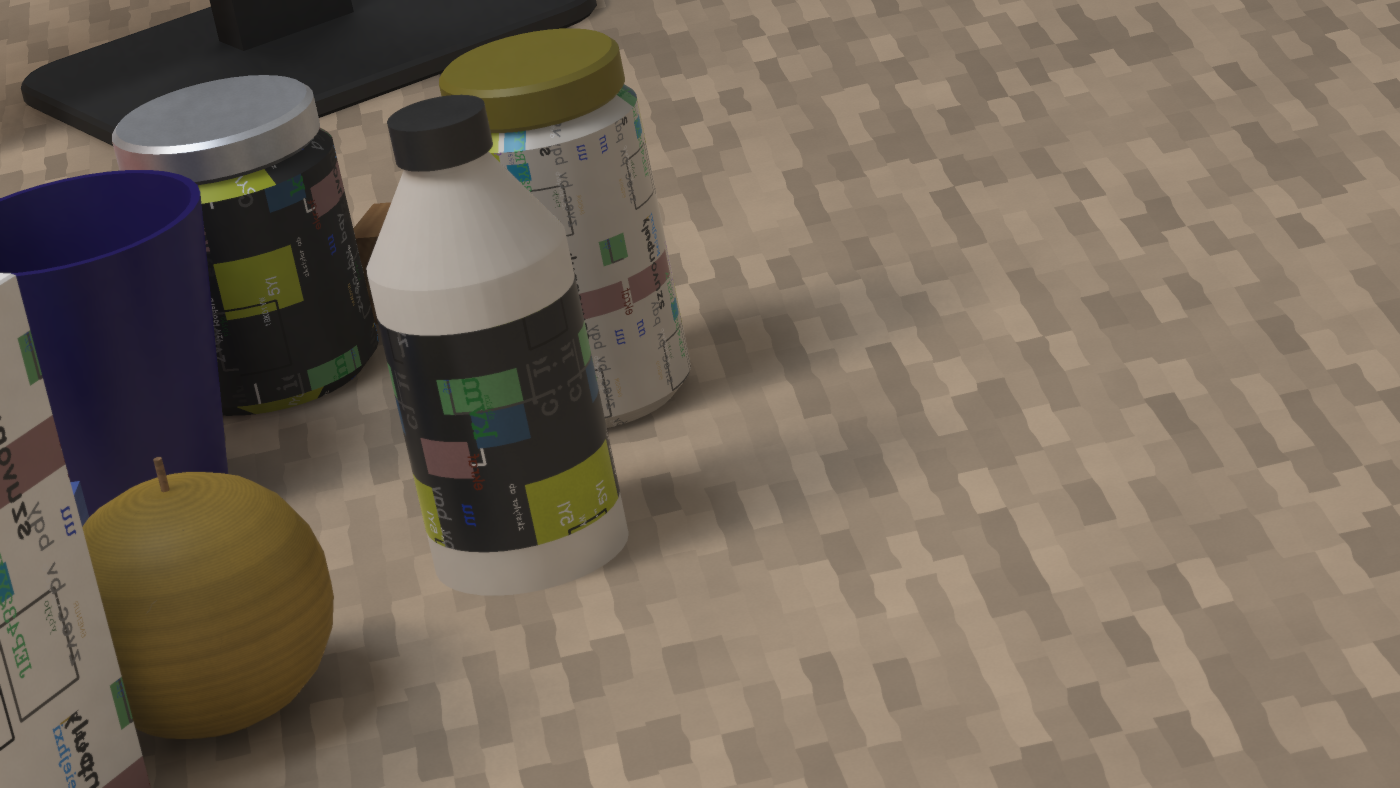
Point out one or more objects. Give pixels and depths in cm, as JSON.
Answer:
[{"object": "cup", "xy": [120, 323], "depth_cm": 138.1}]

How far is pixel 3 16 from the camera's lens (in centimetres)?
202.4

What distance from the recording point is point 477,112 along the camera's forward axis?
4.226 feet

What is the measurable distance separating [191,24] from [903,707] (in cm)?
80.8

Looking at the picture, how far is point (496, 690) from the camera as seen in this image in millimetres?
1264

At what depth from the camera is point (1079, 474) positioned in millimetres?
1328

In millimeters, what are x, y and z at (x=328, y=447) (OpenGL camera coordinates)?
(-126, -18, -1460)

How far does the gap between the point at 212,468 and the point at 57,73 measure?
1.652ft

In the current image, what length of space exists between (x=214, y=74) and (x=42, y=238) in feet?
1.323

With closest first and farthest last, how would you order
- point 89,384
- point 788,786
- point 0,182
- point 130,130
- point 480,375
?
1. point 788,786
2. point 480,375
3. point 89,384
4. point 130,130
5. point 0,182

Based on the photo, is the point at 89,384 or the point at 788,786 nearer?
the point at 788,786

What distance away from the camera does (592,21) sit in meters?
1.847

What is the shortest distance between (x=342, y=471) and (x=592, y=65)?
164 millimetres

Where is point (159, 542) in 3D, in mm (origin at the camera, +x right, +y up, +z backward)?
(-155, -43, -1233)

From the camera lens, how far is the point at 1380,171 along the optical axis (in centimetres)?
151.6

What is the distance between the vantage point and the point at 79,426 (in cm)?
139.6

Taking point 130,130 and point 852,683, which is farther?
point 130,130

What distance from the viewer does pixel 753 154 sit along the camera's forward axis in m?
1.653
